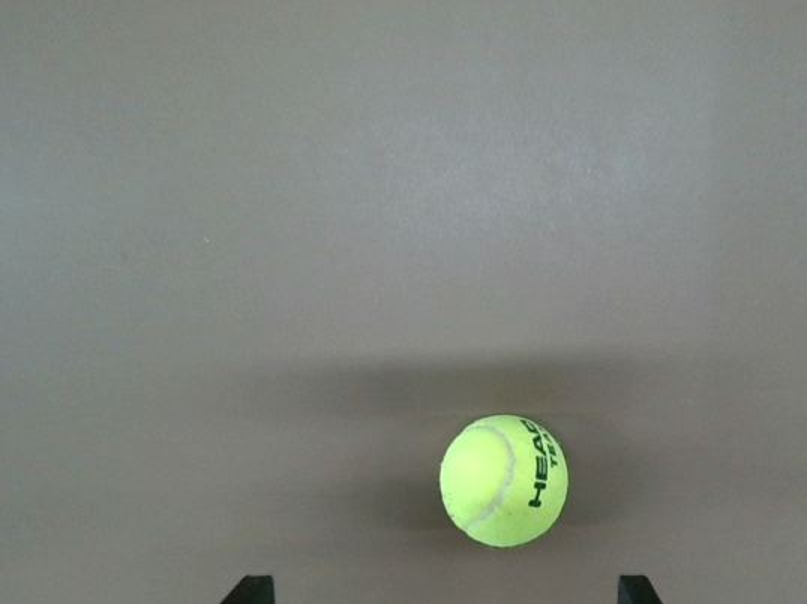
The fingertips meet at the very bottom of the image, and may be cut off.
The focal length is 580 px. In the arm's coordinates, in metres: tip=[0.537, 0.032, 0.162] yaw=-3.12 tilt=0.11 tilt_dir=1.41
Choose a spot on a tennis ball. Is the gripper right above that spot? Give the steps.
Tennis ball: at (504, 465)
Going straight down, the gripper lands at: (469, 441)
Error right in the image ≈ 0.018 m
Error up in the image ≈ -0.007 m
Image right, in the arm's axes = (cos(yaw), sin(yaw)) = (cos(-3.12), sin(-3.12)) = (-1.000, -0.022)
Image up, in the arm's axes = (-sin(yaw), cos(yaw)) = (0.022, -1.000)
Move = error right · image right + error up · image up = 0.018 · (-1.000, -0.022) + (-0.007) · (0.022, -1.000) = (-0.018, 0.007) m
Goal = tip + move = (0.537, 0.032) + (-0.018, 0.007) = (0.519, 0.039) m
Length of the move = √((-0.018)² + 0.007²) = 0.019 m
Lined up (within 0.02 m)? 0.019 < 0.02, so yes
